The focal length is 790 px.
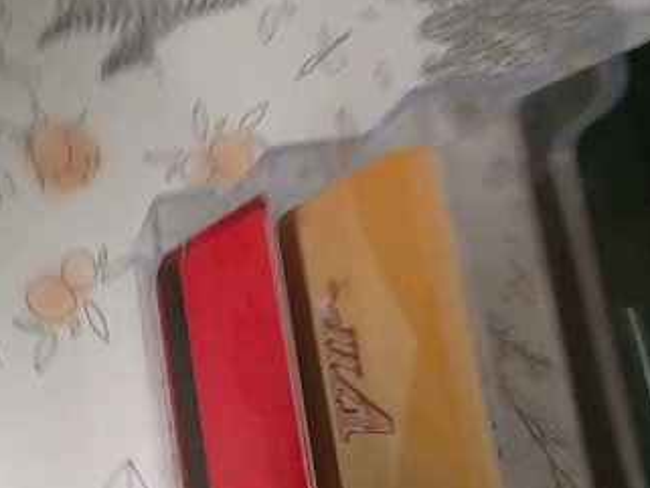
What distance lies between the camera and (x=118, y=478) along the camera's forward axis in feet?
0.619

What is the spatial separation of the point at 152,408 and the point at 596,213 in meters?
0.118

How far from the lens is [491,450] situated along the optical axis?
0.131 metres

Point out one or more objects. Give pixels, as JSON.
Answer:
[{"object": "clear tray", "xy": [410, 126]}]

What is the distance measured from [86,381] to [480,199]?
11.9 cm

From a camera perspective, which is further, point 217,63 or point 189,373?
point 217,63

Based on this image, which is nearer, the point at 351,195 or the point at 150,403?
the point at 351,195

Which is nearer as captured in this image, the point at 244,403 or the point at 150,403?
the point at 244,403

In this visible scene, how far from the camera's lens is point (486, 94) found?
0.780 feet

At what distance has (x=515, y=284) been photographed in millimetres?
222

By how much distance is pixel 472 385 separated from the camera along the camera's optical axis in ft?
0.435

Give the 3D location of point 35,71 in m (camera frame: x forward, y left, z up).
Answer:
(0.214, 0.078, 0.046)

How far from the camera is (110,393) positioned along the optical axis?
19.4 cm

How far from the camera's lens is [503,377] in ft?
0.703

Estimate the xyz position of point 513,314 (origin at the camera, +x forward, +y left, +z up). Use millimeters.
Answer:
(220, -52, -20)

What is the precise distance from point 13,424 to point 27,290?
0.111 ft

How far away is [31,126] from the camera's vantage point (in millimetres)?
210
